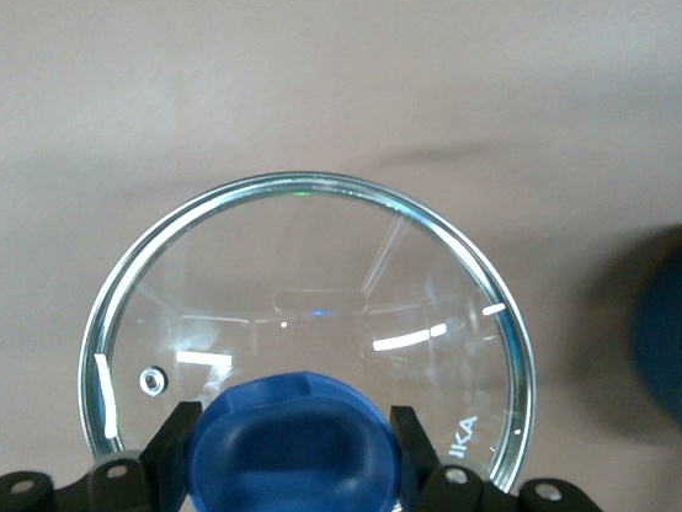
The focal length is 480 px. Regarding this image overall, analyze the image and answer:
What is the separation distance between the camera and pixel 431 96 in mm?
307

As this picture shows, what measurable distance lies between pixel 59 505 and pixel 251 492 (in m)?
0.048

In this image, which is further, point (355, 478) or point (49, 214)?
point (49, 214)

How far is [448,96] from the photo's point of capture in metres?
0.306

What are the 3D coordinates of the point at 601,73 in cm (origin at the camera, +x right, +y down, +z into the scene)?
(15.9, -11.1, 29.5)

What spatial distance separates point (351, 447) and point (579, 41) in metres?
0.280

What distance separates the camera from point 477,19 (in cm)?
29.2

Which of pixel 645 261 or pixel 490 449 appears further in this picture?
pixel 645 261

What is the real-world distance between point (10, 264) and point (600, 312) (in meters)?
0.448

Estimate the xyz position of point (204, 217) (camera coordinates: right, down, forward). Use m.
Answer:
(-0.051, -0.015, 0.179)

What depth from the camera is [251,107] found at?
318 mm

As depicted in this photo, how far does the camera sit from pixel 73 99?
0.326 metres

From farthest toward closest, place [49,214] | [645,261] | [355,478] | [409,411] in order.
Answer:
[49,214]
[645,261]
[409,411]
[355,478]

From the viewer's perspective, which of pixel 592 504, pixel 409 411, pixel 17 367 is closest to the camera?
pixel 592 504

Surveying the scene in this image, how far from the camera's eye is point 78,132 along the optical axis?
0.333 meters

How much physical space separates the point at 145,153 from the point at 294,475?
273 millimetres

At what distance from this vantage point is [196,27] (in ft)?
1.005

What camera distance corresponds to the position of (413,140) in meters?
0.316

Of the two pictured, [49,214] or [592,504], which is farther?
[49,214]

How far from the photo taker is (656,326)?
308 millimetres

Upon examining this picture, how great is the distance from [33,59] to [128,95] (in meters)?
0.070

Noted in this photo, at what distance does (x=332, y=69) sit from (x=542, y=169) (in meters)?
0.150

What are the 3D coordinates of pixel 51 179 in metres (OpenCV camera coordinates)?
(-0.215, -0.057, 0.345)
